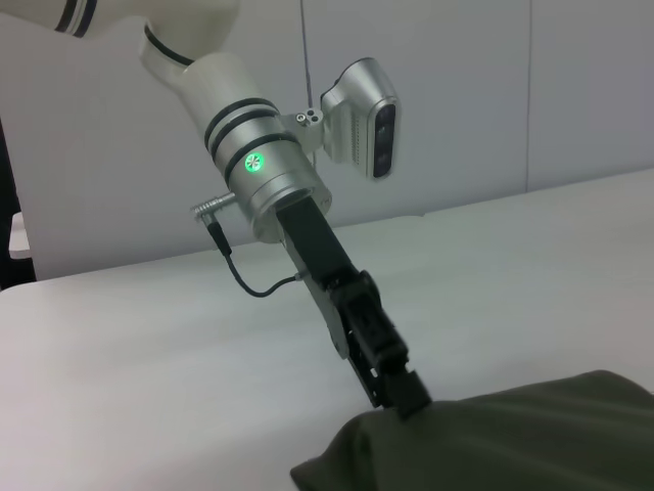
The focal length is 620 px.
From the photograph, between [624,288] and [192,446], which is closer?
[192,446]

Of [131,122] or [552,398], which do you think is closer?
[552,398]

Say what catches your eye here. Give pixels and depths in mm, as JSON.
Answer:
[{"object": "shirt", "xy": [511, 441], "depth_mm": 374}, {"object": "pale wall", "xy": [511, 92], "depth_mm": 1016}]

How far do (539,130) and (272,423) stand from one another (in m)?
0.807

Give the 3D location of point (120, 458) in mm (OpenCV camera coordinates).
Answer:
(-144, 142, 423)

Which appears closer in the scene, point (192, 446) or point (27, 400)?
point (192, 446)

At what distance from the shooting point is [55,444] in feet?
1.466

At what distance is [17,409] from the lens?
497mm

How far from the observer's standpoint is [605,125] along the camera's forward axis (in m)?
1.107

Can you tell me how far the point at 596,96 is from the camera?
108.2 centimetres

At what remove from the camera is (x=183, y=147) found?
0.847 m

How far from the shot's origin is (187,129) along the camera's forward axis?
33.12 inches

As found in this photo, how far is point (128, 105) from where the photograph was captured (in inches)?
31.74

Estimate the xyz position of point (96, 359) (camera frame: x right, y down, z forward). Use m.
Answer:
(-0.216, 0.102, 0.570)

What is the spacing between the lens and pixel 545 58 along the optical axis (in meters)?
1.021

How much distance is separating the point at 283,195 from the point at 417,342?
0.191 metres

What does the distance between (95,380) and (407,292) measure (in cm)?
31.5

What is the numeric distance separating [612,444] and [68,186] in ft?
2.309
